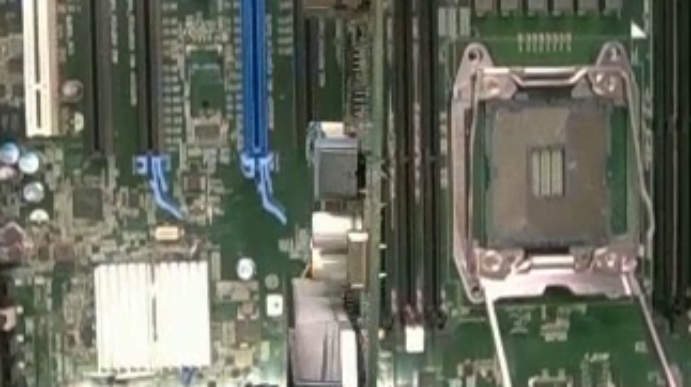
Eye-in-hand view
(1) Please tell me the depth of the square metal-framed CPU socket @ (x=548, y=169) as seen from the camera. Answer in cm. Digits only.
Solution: 33.6
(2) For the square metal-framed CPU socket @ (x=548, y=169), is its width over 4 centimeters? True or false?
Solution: True
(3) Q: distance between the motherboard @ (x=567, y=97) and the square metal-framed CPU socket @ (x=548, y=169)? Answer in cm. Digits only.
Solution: 3.0
